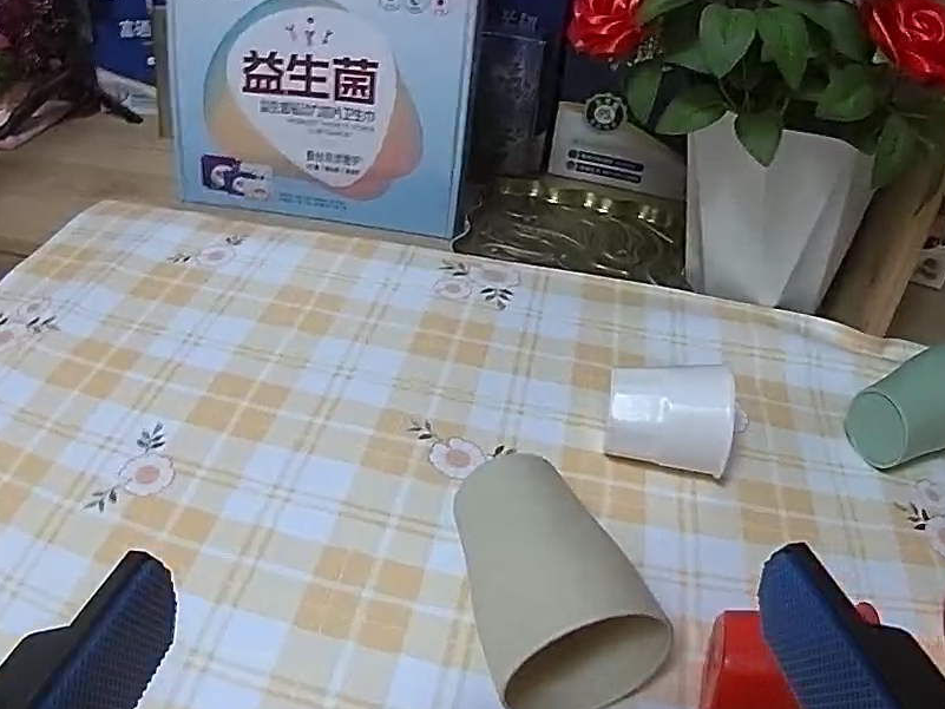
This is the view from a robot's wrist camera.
**Question:** Distance of the white cup at x=670, y=415 from the lens?
1. 1697 mm
2. 791 mm
3. 369 mm
**Answer:** 3

**Question:** Set the gripper width for the white cup at x=670, y=415: how wide is it?
1. 146 mm
2. 70 mm
3. 33 mm
4. 306 mm
**Answer:** 2

**Question:** Which would the camera see as farther away: the checked tablecloth at x=277, y=386 or the printed box at x=325, y=109?
1. the printed box
2. the checked tablecloth
**Answer:** 1

**Question:** How far into the scene is the red cup at x=746, y=675, counting from the camera?
1. 124 mm
2. 31 mm
3. 62 mm
4. 248 mm
**Answer:** 4

**Question:** How far does the camera sit from the beige cup at x=558, y=589?
1. 627 mm
2. 253 mm
3. 988 mm
4. 398 mm
**Answer:** 2

